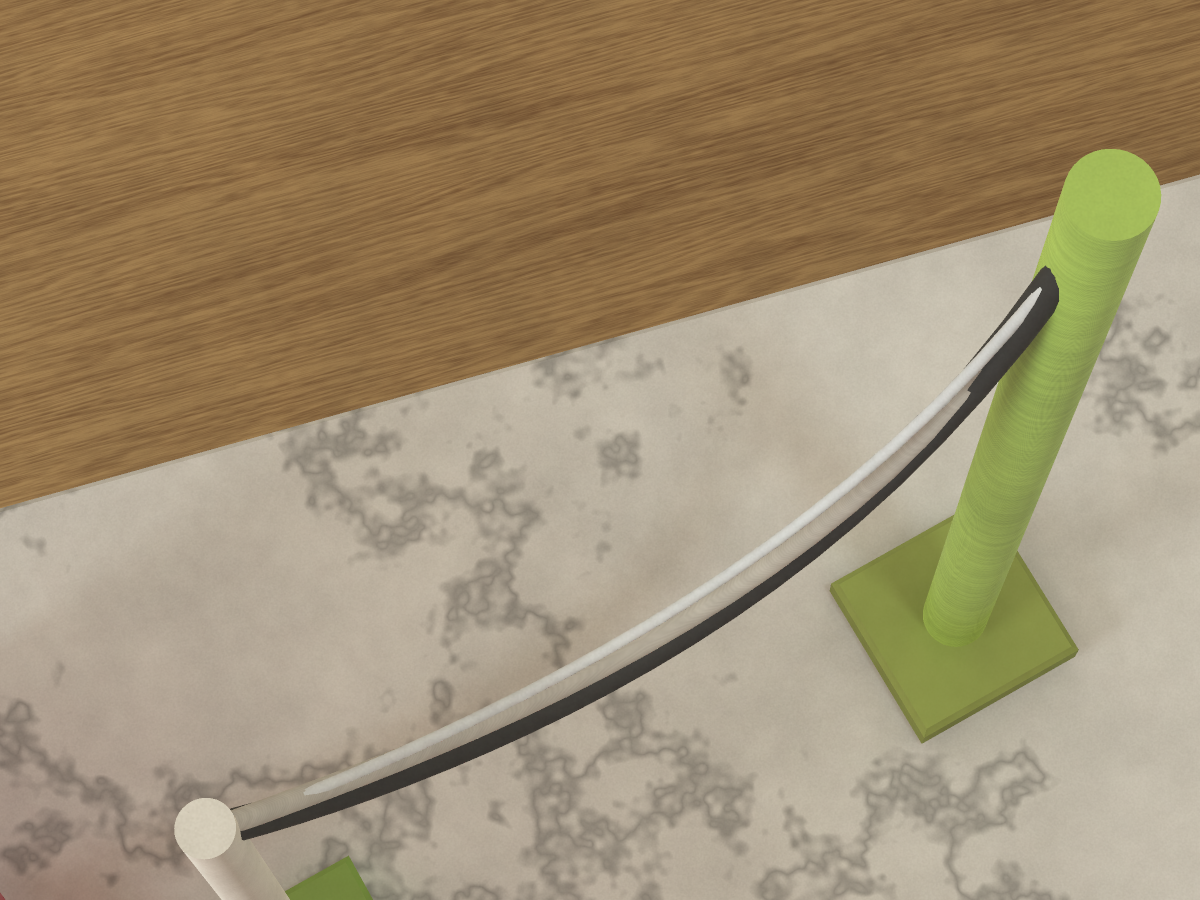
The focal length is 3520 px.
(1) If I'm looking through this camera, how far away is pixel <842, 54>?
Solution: 7.0 ft.
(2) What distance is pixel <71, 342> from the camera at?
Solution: 6.9 ft.
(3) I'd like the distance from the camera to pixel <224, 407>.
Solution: 6.8 ft.
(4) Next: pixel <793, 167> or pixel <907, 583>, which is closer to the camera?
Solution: Pixel <907, 583>.
